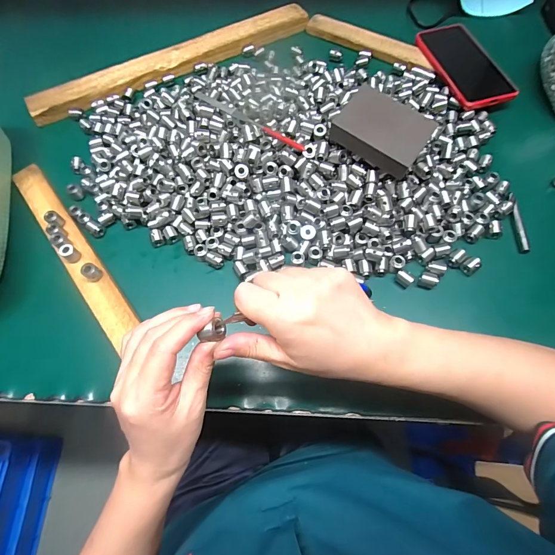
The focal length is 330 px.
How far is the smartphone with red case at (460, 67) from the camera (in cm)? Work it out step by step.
Endpoints: (429, 29), (496, 105)
Physical size ~ 14.4 cm
Size in the image = sqrt((496 - 429)**2 + (105 - 29)**2) = 101 px
Depth = focal length * physical size / size in the image = 330 * 14.4 / 101 = 47.0 cm
